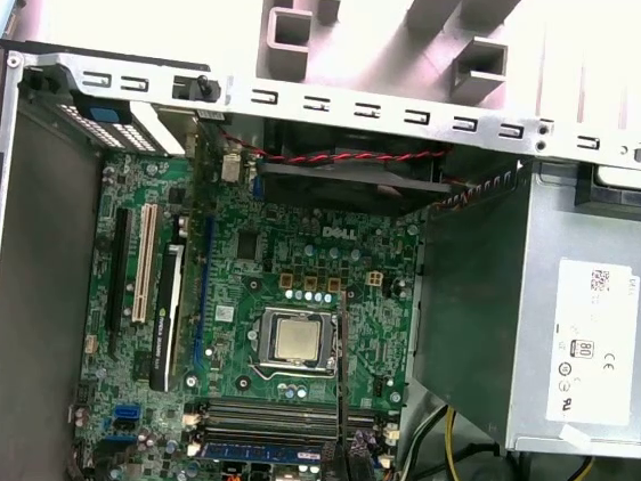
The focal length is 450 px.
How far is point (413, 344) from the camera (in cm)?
35.9
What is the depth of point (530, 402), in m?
0.215
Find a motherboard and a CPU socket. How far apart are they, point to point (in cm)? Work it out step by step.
Motherboard: pixel (227, 295), depth ~ 34.2 cm
CPU socket: pixel (298, 339), depth ~ 34.2 cm
Gap across the image ~ 6.3 cm
Depth gap = 34.2 - 34.2 = 0.0 cm
Total distance = sqrt(gap across the image**2 + depth gap**2) = sqrt(6.3**2 + 0.0**2) = 6.3 cm
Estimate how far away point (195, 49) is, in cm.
35.5
